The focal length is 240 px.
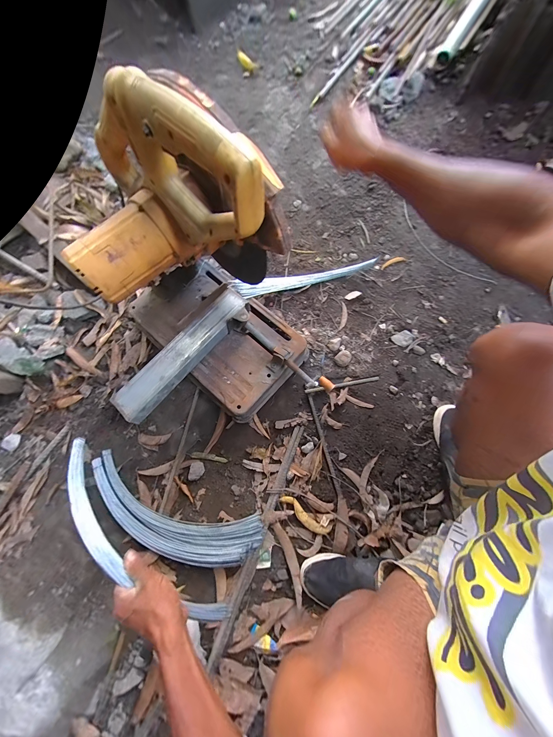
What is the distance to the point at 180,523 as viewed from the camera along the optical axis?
1.873ft

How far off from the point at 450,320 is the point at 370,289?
0.240m

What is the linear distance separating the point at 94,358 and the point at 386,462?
83.0cm

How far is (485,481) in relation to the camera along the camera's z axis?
0.370 m

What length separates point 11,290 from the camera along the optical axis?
722 millimetres

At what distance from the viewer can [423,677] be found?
9.35 inches

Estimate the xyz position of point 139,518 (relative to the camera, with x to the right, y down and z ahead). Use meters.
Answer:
(-0.319, 0.348, 0.567)

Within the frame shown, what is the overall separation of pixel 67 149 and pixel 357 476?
1.388 meters

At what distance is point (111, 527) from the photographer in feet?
1.958

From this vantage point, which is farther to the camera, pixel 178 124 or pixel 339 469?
pixel 339 469

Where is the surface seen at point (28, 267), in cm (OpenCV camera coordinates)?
(-73.8, -30.1, 72.7)

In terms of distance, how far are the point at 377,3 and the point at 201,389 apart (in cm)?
149.8

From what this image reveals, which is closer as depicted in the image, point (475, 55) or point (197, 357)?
point (197, 357)

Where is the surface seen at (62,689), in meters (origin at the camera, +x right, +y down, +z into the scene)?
(-0.412, 0.619, 0.471)

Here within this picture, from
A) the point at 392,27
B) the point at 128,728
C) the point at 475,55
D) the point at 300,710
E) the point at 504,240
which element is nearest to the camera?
the point at 300,710

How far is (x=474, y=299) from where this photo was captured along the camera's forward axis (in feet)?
2.339

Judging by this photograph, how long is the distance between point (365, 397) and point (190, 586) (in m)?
0.612

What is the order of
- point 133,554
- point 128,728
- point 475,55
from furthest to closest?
point 475,55 > point 128,728 > point 133,554

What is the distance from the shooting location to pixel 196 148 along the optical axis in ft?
0.750

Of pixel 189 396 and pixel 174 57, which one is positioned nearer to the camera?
pixel 189 396

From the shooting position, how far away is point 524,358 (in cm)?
31.0

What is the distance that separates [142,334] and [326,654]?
74.4 centimetres

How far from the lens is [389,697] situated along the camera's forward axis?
213 millimetres
